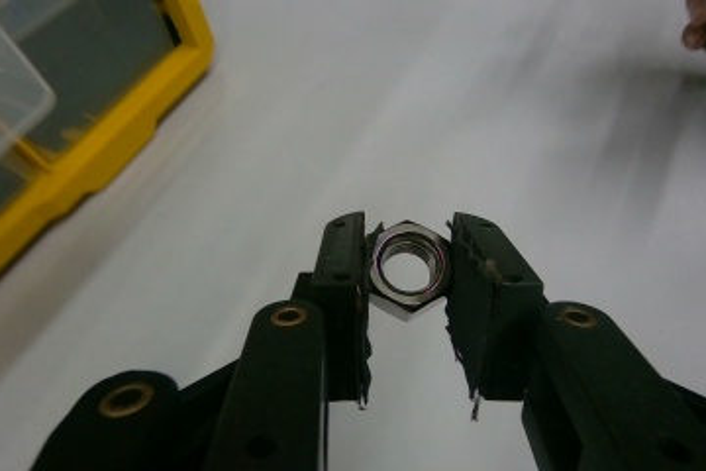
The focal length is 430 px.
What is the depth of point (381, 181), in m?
0.26
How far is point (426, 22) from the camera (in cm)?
32.9
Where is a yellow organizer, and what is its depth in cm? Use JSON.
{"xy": [67, 175], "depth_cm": 23.7}
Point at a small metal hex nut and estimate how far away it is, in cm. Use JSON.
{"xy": [406, 238], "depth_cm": 9.7}
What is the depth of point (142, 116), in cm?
26.4
